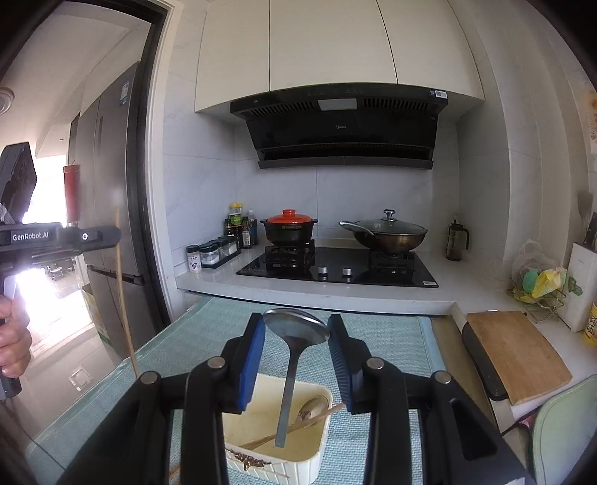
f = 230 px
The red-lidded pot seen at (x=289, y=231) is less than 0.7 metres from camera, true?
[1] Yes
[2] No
[2]
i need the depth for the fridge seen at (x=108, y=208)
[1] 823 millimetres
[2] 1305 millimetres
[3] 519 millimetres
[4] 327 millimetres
[1]
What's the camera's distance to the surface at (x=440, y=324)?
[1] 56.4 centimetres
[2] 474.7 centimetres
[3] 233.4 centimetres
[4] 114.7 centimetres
[1]
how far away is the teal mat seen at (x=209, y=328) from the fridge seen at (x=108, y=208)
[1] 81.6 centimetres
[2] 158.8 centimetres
[1]
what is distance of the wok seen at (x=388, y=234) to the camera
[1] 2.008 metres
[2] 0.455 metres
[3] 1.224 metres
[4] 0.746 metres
[4]
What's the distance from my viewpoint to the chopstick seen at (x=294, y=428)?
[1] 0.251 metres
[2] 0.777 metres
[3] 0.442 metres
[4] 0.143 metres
[1]
